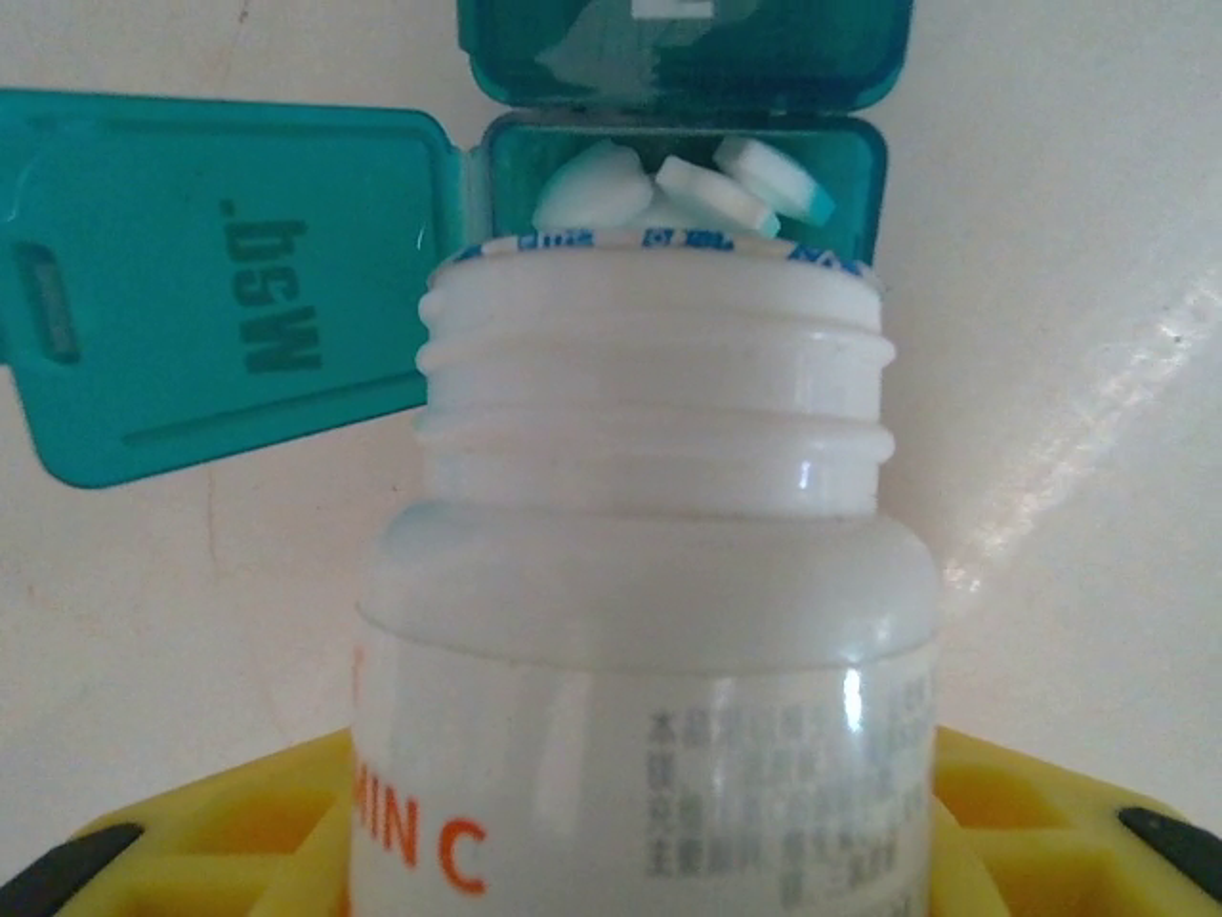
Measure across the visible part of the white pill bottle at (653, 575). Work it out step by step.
Real size ≈ 4.3 cm
Edges: (372, 569), (936, 582)
Size in the image = √((936 − 372)² + (582 − 569)²) = 564 px
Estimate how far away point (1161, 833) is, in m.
0.058
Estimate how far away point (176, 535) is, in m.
0.130
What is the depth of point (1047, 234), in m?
0.084
